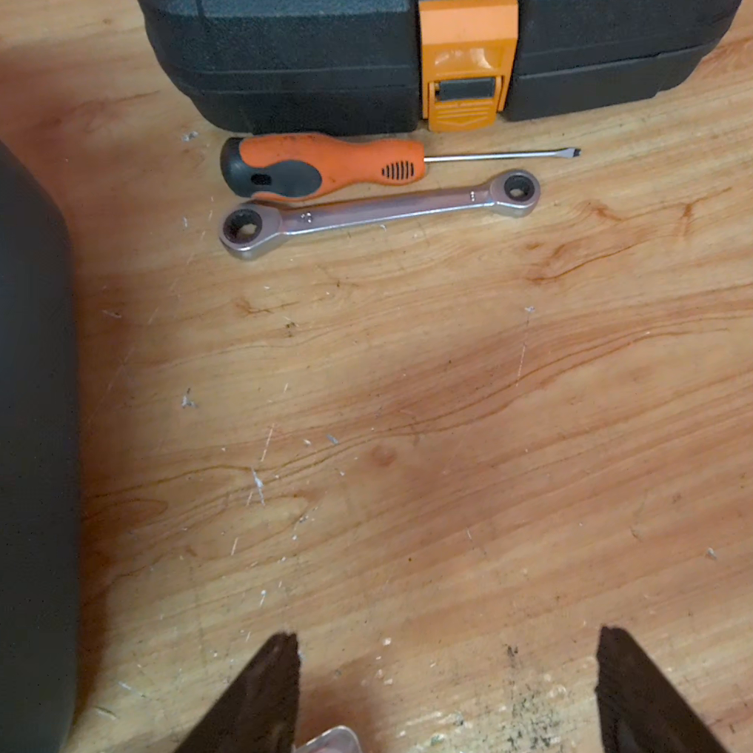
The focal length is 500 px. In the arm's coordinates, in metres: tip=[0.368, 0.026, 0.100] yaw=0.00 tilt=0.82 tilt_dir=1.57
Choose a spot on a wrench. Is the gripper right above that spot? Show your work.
Wrench: at (379, 215)
Where the gripper would land: (453, 622)
Error right in the image ≈ -0.033 m
Error up in the image ≈ 0.152 m
Image right, in the arm's axes = (cos(yaw), sin(yaw)) = (cos(0.00), sin(0.00)) = (1.000, 0.000)
Image up, in the arm's axes = (-sin(yaw), cos(yaw)) = (0.000, 1.000)
Move = error right · image right + error up · image up = -0.033 · (1.000, 0.000) + 0.152 · (0.000, 1.000) = (-0.033, 0.152) m
New position = tip + move = (0.368, 0.026) + (-0.033, 0.152) = (0.335, 0.178) m
Length of the move = √((-0.033)² + 0.152²) = 0.156 m
Lined up (within 0.02 m)? 0.156 ≥ 0.02, so no
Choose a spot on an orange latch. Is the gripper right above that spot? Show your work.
Orange latch: at (448, 26)
Where the gripper would land: (453, 622)
Error right in the image ≈ -0.003 m
Error up in the image ≈ 0.191 m
Image right, in the arm's axes = (cos(yaw), sin(yaw)) = (cos(0.00), sin(0.00)) = (1.000, 0.000)
Image up, in the arm's axes = (-sin(yaw), cos(yaw)) = (0.000, 1.000)
Move = error right · image right + error up · image up = -0.003 · (1.000, 0.000) + 0.191 · (0.000, 1.000) = (-0.003, 0.191) m
New position = tip + move = (0.368, 0.026) + (-0.003, 0.191) = (0.365, 0.217) m
Length of the move = √((-0.003)² + 0.191²) = 0.191 m
Lined up (within 0.02 m)? 0.191 ≥ 0.02, so no
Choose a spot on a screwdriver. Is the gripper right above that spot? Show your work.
Screwdriver: at (324, 164)
Where the gripper would land: (453, 622)
Error right in the image ≈ -0.054 m
Error up in the image ≈ 0.163 m
Image right, in the arm's axes = (cos(yaw), sin(yaw)) = (cos(0.00), sin(0.00)) = (1.000, 0.000)
Image up, in the arm's axes = (-sin(yaw), cos(yaw)) = (0.000, 1.000)
Move = error right · image right + error up · image up = -0.054 · (1.000, 0.000) + 0.163 · (0.000, 1.000) = (-0.054, 0.163) m
New position = tip + move = (0.368, 0.026) + (-0.054, 0.163) = (0.314, 0.189) m
Length of the move = √((-0.054)² + 0.163²) = 0.172 m
Lined up (within 0.02 m)? 0.172 ≥ 0.02, so no
